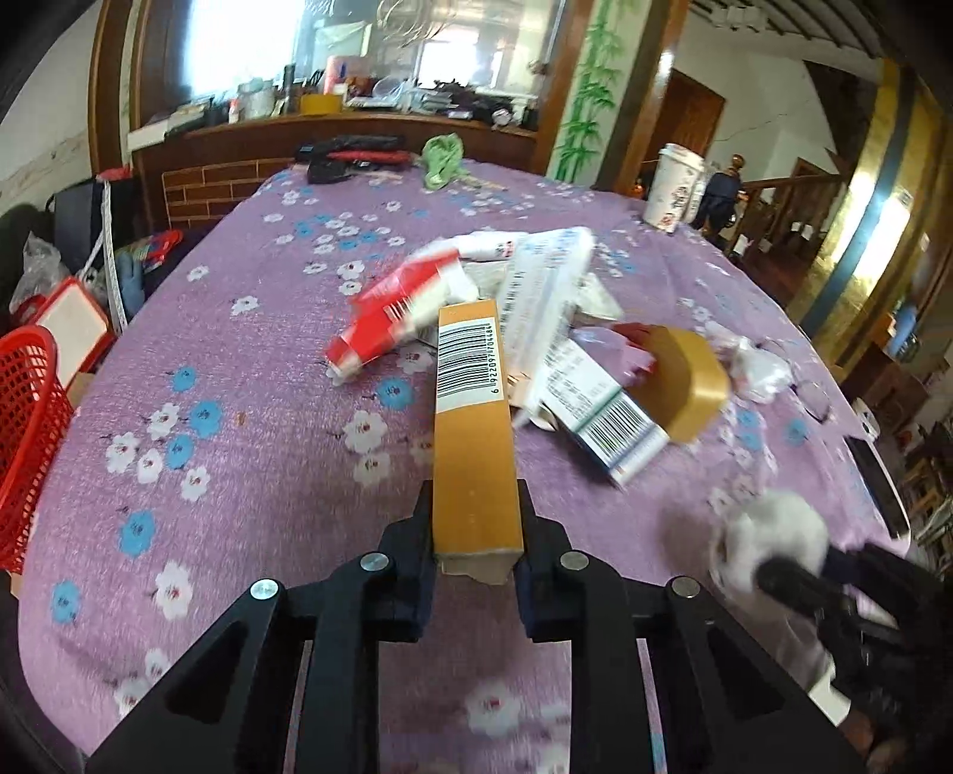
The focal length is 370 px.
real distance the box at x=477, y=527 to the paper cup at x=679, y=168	72.4 centimeters
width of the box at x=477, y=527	2.3 centimeters
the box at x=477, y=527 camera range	8.9 centimeters
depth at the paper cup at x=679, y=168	50.2 centimeters
